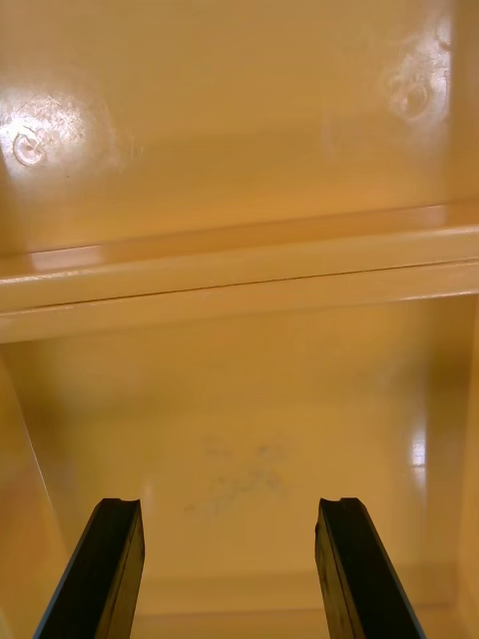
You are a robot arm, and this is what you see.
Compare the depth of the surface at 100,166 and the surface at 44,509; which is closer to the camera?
The surface at 100,166 is closer.
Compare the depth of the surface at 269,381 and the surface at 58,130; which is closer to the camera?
The surface at 58,130 is closer.
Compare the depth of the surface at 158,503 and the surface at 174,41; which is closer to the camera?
The surface at 174,41 is closer.
